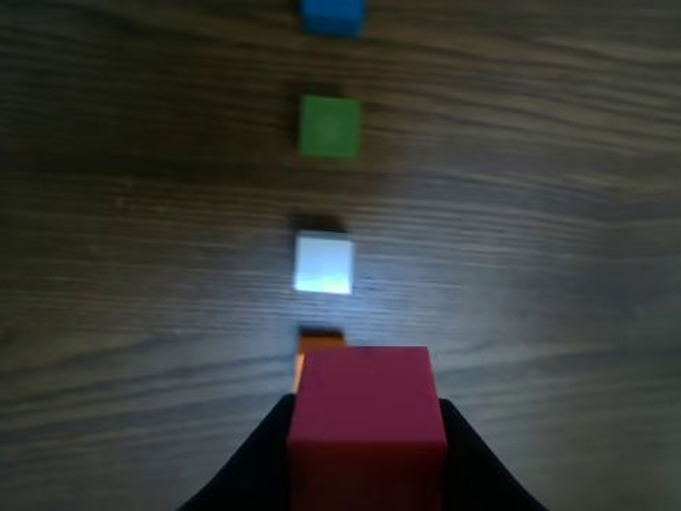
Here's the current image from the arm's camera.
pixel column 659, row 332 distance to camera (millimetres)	262
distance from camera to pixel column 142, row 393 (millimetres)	249
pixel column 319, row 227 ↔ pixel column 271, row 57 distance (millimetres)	86
